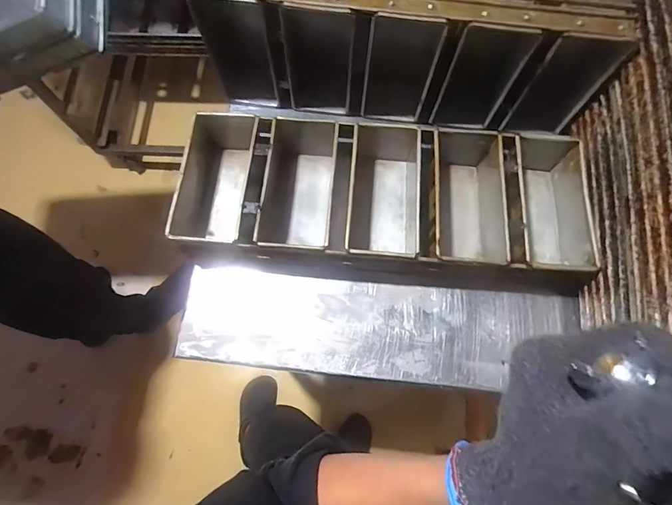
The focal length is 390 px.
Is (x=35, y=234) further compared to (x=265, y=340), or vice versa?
(x=35, y=234)

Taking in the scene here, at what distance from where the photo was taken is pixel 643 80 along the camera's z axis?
1.649 feet

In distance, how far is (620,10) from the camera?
1.669 feet

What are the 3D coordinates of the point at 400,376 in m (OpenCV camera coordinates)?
(0.095, 0.181, 0.570)

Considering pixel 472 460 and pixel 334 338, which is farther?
pixel 334 338

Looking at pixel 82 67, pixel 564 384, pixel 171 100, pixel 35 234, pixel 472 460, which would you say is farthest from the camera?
pixel 171 100

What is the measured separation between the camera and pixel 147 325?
151.6 centimetres

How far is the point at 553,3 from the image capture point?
513 mm

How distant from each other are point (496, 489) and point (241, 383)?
51.85 inches

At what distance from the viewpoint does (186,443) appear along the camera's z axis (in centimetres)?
135.9

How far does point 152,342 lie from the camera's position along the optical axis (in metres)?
1.515

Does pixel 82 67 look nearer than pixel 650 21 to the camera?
No

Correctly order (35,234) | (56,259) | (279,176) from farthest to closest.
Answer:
(56,259) → (35,234) → (279,176)

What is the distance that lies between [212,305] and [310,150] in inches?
12.16

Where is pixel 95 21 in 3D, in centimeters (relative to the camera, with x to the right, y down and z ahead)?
(-32.2, -30.9, 52.2)

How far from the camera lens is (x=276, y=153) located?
25.47 inches

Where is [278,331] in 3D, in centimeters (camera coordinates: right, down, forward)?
(-8.7, 12.0, 59.1)

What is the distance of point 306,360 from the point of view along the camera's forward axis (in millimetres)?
580

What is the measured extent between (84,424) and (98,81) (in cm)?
123.1

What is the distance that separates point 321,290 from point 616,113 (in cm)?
49.3

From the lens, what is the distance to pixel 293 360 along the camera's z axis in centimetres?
57.8

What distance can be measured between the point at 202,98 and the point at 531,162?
1455 mm

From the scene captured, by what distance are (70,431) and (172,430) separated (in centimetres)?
39.7
